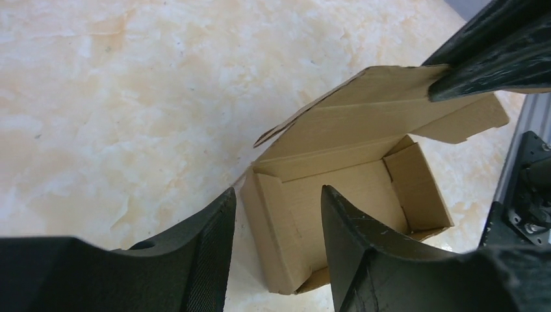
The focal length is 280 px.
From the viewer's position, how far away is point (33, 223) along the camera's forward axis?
0.197 meters

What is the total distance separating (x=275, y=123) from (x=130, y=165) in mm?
144

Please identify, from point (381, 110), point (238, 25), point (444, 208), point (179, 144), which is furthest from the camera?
point (238, 25)

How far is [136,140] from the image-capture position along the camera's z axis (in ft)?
0.796

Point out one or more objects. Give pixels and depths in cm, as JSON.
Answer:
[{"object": "box", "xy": [351, 188], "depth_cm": 30.3}]

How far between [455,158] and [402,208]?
13.3 centimetres

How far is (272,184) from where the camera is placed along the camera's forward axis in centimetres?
22.0

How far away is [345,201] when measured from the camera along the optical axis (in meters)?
0.121

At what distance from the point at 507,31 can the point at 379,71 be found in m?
0.051

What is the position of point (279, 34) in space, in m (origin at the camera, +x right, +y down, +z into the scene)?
(-0.001, -0.151, 0.350)

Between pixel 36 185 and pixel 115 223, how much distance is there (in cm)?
6.2

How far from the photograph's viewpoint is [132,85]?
260mm

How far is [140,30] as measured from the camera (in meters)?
0.283

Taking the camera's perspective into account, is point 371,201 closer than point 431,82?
No

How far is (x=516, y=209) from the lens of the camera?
14.77 inches

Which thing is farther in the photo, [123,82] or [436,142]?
[436,142]

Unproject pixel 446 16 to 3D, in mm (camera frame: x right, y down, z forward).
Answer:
(312, -262, 522)

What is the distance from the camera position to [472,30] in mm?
104
